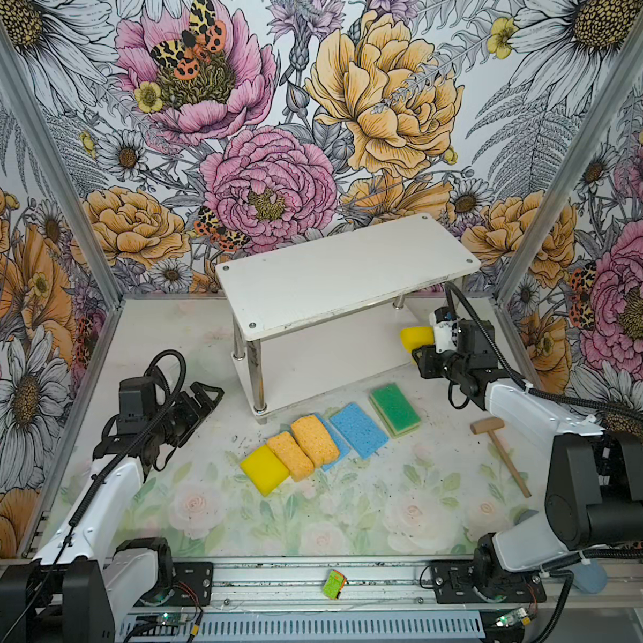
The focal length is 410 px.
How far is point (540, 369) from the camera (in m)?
1.116
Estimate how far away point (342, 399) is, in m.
1.014
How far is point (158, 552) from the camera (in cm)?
65.8
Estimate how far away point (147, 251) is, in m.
1.170
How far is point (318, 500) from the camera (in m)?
0.854
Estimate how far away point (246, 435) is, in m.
0.947
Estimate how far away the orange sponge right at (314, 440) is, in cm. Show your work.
True size ≈ 11.9 cm
Endpoints: (300, 416), (328, 463)
Size in pixels = sqrt((328 - 300)^2 + (463 - 416)^2) = 55 px
Depth = focal length * true size / size in pixels = 410 * 11.9 / 55 = 88.7 cm
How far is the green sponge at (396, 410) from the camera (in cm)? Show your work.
True size ≈ 12.4 cm
Endpoints: (382, 387), (410, 433)
Size in pixels = sqrt((410 - 382)^2 + (433 - 387)^2) = 54 px
Depth = focal length * true size / size in pixels = 410 * 12.4 / 54 = 94.1 cm
